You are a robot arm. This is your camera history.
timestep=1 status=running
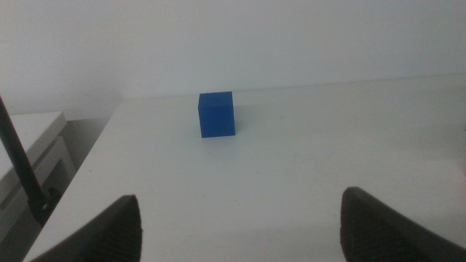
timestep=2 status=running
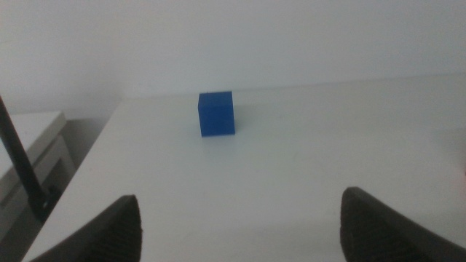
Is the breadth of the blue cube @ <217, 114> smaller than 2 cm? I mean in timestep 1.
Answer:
No
